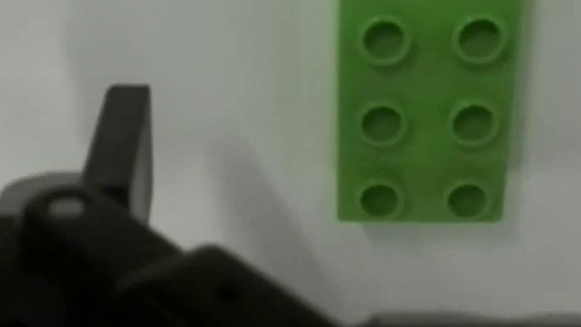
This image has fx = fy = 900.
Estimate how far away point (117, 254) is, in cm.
10.3
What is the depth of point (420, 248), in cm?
19.7
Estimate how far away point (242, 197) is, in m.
0.197
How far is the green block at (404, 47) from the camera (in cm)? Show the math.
Physical size ≈ 3.4 cm
Endpoints: (337, 47), (526, 48)
Size in pixels = sqrt((526 - 337)^2 + (48 - 47)^2) = 189 px
Distance = focal length * physical size / size in pixels = 900 * 3.4 / 189 = 16.2 cm
